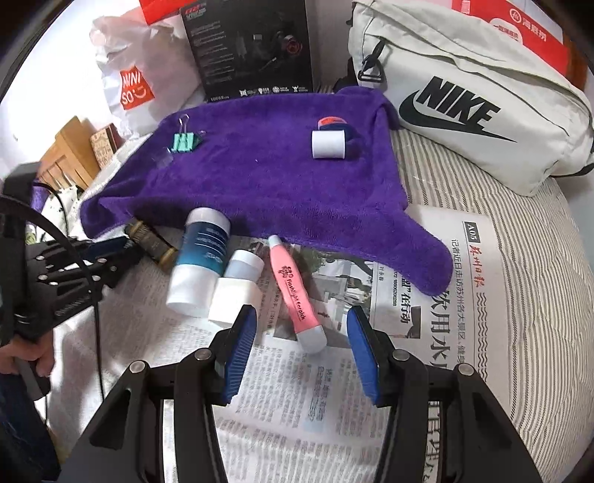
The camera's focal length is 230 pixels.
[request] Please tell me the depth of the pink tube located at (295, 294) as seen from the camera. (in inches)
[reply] 5.5 in.
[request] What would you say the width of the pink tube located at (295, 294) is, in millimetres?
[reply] 15 mm.
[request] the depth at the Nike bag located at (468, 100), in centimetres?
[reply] 14.9 cm.
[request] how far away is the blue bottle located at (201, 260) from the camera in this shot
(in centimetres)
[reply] 13.6 cm.
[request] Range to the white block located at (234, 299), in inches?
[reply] 5.0 in.
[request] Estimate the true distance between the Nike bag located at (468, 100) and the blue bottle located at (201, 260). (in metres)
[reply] 0.287 m.
